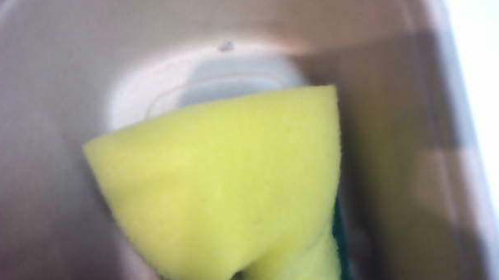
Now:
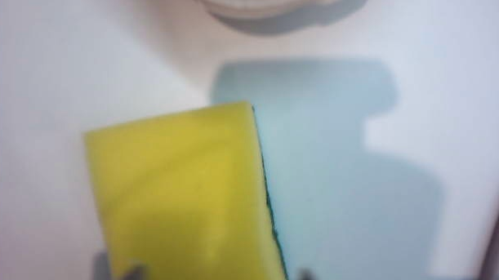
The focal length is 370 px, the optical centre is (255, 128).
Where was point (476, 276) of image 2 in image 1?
out of view
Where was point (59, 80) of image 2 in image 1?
out of view
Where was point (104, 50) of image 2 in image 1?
out of view
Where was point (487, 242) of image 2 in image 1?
out of view
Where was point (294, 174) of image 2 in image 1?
out of view
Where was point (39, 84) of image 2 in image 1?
out of view
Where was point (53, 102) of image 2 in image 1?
out of view
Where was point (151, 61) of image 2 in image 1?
out of view
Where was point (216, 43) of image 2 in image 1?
out of view
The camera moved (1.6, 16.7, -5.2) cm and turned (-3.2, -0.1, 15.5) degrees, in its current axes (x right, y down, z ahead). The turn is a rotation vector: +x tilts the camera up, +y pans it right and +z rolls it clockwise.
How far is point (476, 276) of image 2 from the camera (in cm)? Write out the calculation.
Same point in image 1: out of view, so can't triangulate
Depth ~ 16.3 cm
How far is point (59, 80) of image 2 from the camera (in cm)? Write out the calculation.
Same point in image 1: out of view, so can't triangulate
Depth ~ 18.0 cm
